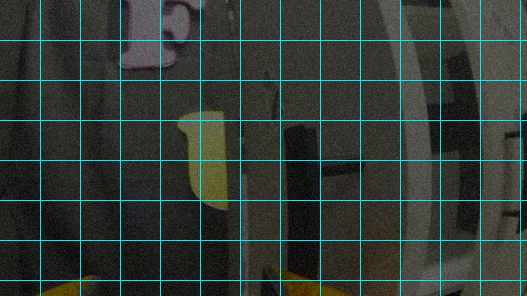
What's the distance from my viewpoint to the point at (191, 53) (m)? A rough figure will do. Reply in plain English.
Estimated at 0.93 meters.
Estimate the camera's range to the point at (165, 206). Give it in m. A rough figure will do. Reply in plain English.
About 0.82 meters from the camera.
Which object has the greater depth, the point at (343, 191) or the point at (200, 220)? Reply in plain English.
The point at (200, 220), it's more distant.
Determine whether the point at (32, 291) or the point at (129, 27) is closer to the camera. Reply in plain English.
That would be the point at (32, 291).
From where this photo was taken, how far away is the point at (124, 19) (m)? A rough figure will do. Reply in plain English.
0.90 meters.
